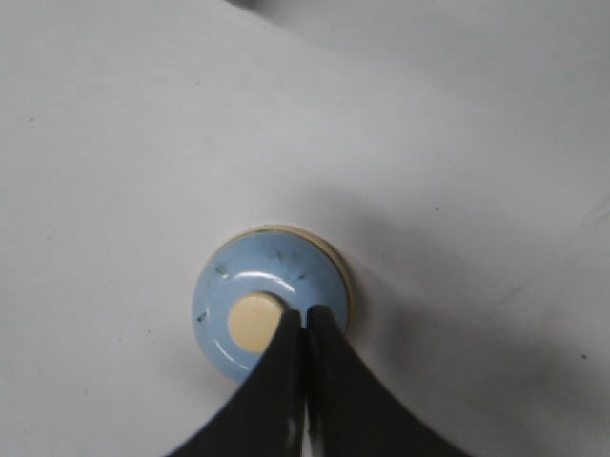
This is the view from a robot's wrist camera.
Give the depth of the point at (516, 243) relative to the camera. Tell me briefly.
About 192 mm from the camera.
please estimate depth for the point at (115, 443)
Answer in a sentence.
It's 206 mm away.
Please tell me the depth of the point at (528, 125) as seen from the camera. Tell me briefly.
Close to 191 mm.
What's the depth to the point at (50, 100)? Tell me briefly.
Close to 209 mm.
